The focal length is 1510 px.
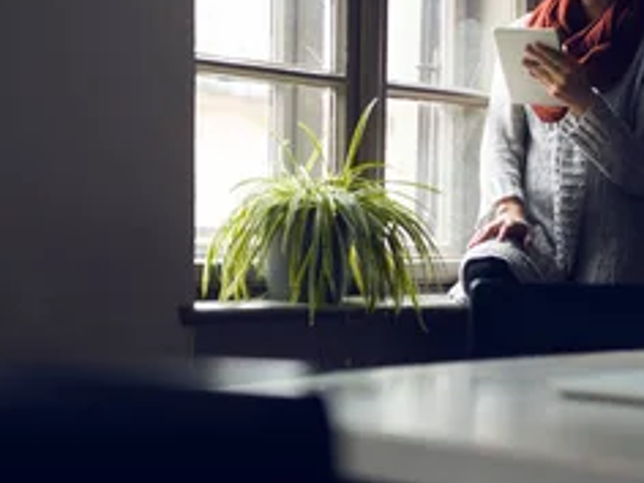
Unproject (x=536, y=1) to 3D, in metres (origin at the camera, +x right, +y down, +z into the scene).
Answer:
(0.54, -0.61, 3.79)

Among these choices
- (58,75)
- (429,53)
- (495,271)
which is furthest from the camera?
(429,53)

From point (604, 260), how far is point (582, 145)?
25cm

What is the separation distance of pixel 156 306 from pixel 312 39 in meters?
0.85

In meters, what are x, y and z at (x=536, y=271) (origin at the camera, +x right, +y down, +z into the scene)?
(0.43, 0.06, 2.98)

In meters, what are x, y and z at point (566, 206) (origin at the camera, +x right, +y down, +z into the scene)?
(0.49, -0.07, 3.02)

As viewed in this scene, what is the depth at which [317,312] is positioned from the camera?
282cm

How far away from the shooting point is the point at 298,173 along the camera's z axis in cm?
303

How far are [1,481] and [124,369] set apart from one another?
9 centimetres

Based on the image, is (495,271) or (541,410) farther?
(495,271)

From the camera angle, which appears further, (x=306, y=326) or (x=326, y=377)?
(x=306, y=326)

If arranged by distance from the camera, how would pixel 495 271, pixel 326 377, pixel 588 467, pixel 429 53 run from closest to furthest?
pixel 588 467
pixel 326 377
pixel 495 271
pixel 429 53

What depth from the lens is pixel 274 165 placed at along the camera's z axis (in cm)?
314

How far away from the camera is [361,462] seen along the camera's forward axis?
1.23 m

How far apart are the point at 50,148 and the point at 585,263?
1.13m

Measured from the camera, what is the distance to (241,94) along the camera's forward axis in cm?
308

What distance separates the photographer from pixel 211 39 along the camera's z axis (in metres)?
3.00

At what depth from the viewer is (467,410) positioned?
4.50 feet

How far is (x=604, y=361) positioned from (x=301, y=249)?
1.00 metres

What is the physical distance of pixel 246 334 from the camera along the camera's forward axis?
9.18ft

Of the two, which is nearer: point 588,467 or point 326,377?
point 588,467

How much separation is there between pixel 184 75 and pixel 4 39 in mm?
388

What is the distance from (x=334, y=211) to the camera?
9.19 ft
